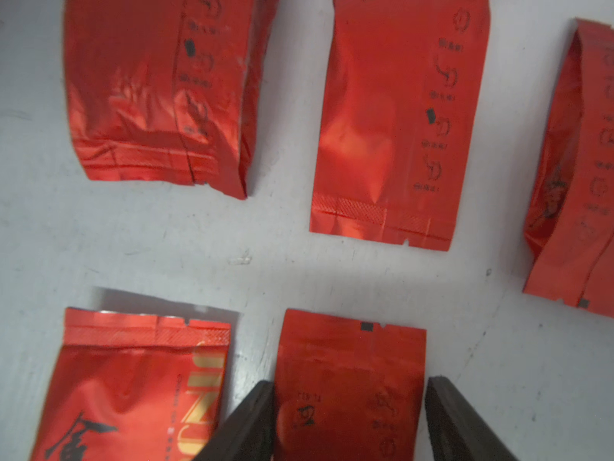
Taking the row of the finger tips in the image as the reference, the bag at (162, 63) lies above it.
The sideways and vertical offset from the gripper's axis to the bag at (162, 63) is 5.8 centimeters left and 9.8 centimeters up.
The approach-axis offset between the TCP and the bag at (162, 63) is 3.2 centimeters.
